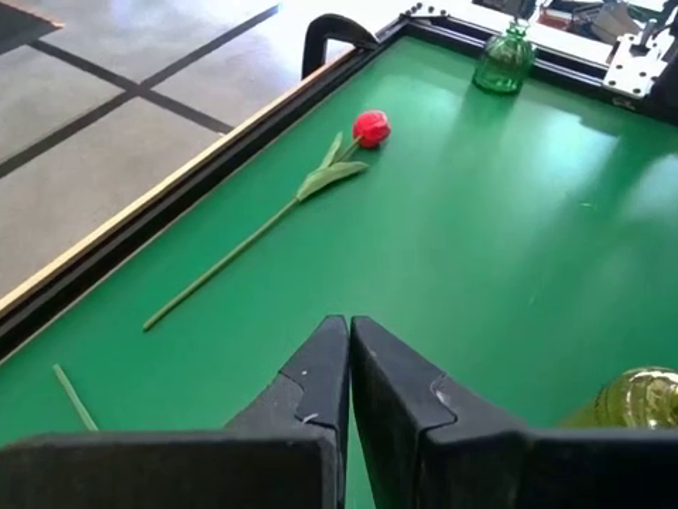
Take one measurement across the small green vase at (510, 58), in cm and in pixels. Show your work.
Real span ≈ 6.3 cm
Edges: (485, 47), (530, 67)
Apparent span = sqrt((530 - 485)^2 + (67 - 47)^2) = 49 px
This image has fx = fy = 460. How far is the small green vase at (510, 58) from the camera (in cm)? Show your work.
Depth = focal length * real span / apparent span = 460 * 6.3 / 49 = 59.1 cm
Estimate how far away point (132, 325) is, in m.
0.344
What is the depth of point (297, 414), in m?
0.062
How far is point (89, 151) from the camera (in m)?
1.768
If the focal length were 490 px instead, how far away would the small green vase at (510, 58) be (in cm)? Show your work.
Depth = focal length * real span / apparent span = 490 * 6.3 / 49 = 63.0 cm
